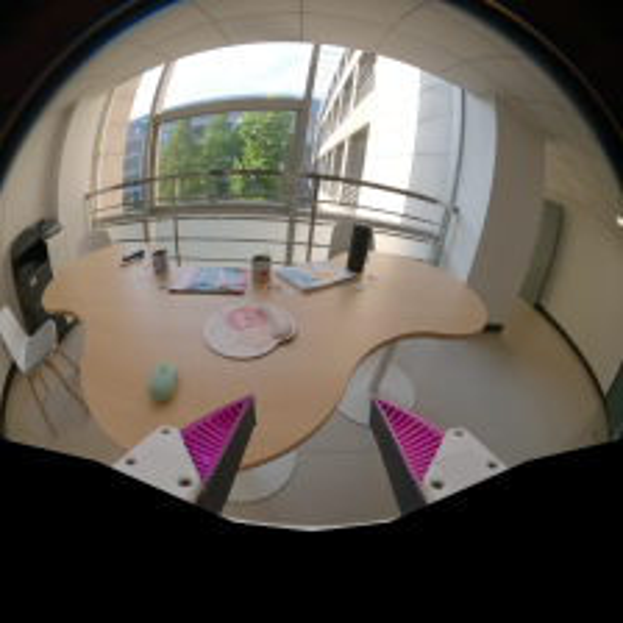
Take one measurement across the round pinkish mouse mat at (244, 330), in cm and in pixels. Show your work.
Physical span ~ 24.6 cm
Opposite edges: (204, 330), (296, 330)
Span in the image = 296 - 204 = 92 px
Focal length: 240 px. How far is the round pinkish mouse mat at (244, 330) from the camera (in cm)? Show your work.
Distance from the camera = focal length * physical span / span in the image = 240 * 24.6 / 92 = 64.2 cm
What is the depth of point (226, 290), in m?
0.79
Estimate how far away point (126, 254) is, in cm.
103.0
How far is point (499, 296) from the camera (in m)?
1.97
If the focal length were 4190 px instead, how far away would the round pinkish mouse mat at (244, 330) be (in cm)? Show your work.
Distance from the camera = focal length * physical span / span in the image = 4190 * 24.6 / 92 = 1120.4 cm
